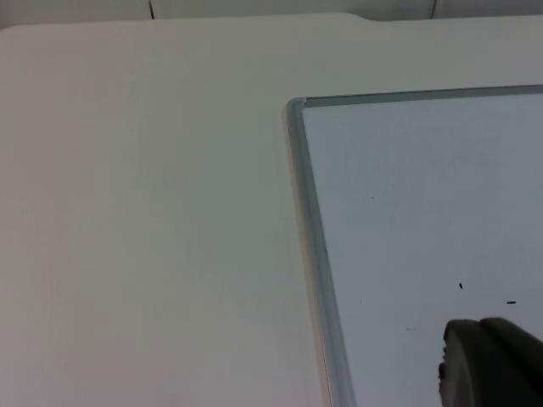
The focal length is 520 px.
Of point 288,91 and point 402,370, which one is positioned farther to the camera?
point 288,91

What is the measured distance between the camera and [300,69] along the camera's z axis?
0.651 metres

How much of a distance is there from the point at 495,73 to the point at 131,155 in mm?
453

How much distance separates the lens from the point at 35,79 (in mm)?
619

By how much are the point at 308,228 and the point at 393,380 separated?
0.154 m

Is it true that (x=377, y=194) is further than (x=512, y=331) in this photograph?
Yes

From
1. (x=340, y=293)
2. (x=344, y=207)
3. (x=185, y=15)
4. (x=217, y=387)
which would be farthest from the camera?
(x=185, y=15)

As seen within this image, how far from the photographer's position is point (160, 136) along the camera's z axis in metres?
0.559

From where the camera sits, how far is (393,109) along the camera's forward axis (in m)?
0.597

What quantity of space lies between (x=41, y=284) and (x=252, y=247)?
17.7 centimetres

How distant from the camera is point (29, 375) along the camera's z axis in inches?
15.07

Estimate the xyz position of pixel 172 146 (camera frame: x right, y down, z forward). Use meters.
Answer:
(-0.108, -0.070, 0.550)

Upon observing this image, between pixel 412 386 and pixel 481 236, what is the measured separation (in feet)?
0.545

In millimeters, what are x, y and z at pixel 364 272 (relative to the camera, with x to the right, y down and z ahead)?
(77, 52, 449)

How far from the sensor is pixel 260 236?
47.4 cm

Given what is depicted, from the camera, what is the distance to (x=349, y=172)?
0.528 metres

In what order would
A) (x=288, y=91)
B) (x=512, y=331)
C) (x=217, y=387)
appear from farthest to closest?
(x=288, y=91) → (x=217, y=387) → (x=512, y=331)

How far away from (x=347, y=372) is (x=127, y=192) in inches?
10.50

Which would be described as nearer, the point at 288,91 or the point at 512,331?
the point at 512,331

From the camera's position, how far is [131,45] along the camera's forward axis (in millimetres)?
673

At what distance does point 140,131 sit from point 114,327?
236mm

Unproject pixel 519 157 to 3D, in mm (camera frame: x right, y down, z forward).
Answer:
(256, -58, 550)

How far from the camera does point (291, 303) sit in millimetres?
429
